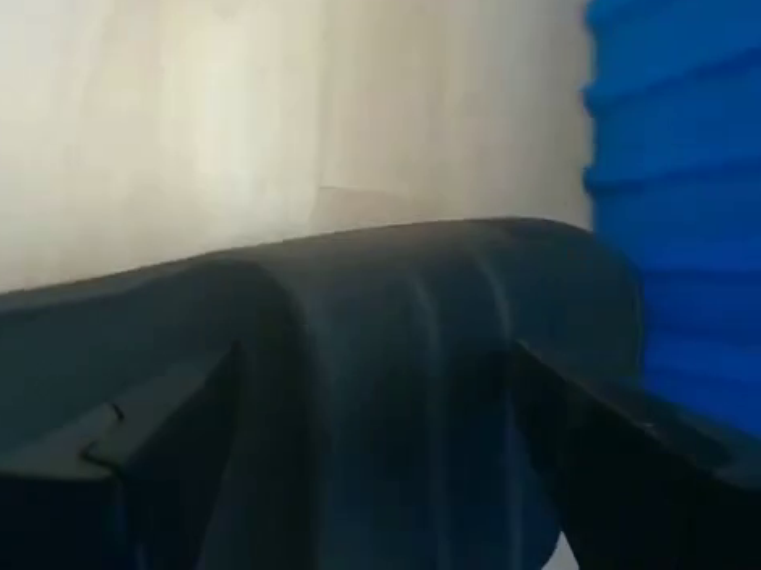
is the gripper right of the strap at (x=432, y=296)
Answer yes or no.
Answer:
no
